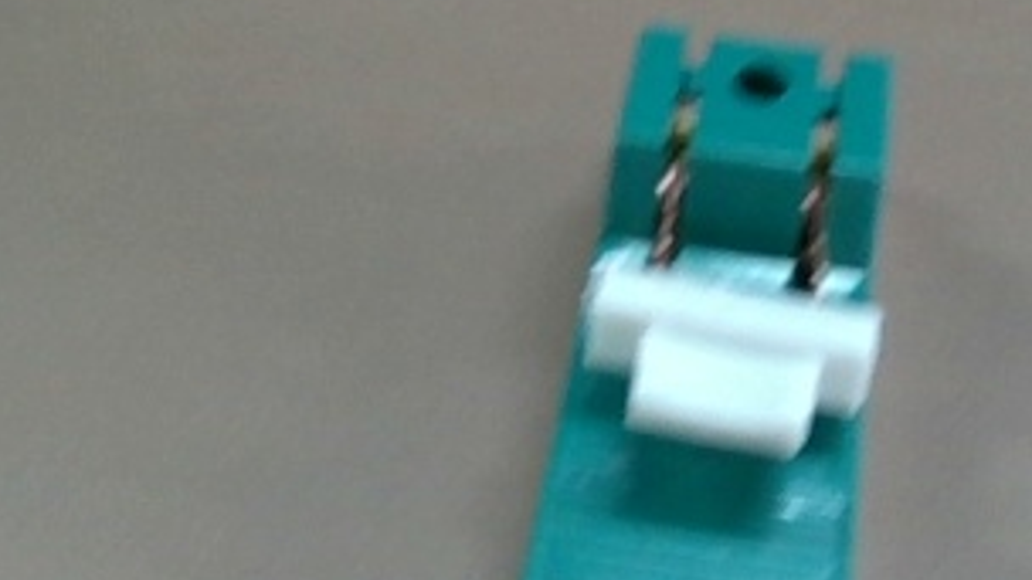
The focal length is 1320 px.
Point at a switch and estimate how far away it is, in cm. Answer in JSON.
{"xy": [711, 432], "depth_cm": 16.7}
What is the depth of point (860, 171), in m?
0.193
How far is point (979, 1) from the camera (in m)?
0.293
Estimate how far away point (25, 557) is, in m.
0.199
